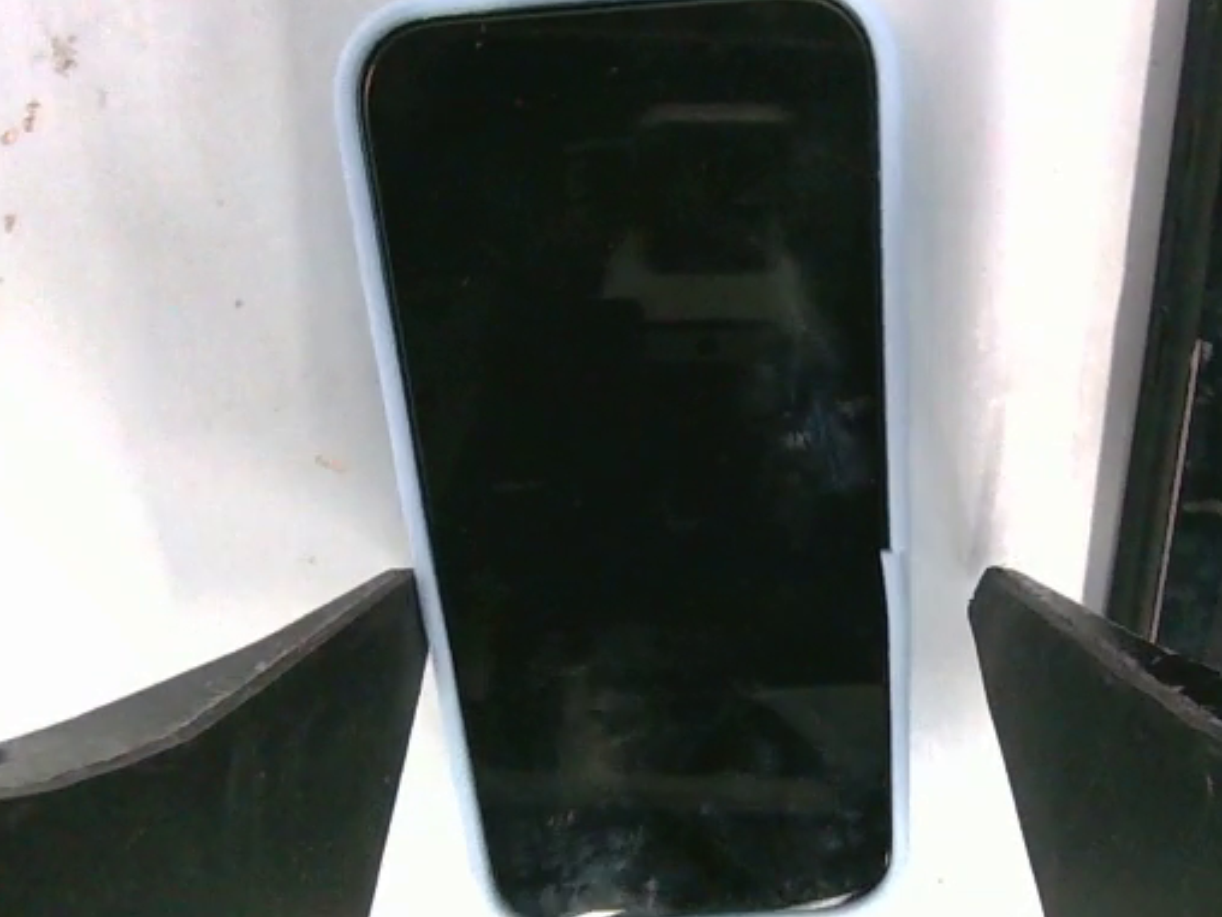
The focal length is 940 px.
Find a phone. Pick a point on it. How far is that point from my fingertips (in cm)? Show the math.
Where the fingertips would meet: pixel (701, 592), depth ~ 14.9 cm
Phone: pixel (619, 184), depth ~ 13.2 cm
Ahead = object depth - fingertip depth = 13.2 - 14.9 = -1.7 cm
Right of the fingertips ~ -1.1 cm
Down from the fingertips ~ -5.9 cm
Total distance = sqrt(ahead**2 + right**2 + down**2) = sqrt((-1.7)**2 + (-1.1)**2 + (-5.9)**2) = 6.2 cm
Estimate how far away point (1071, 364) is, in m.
0.147
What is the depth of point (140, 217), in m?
0.143
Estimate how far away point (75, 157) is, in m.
0.141
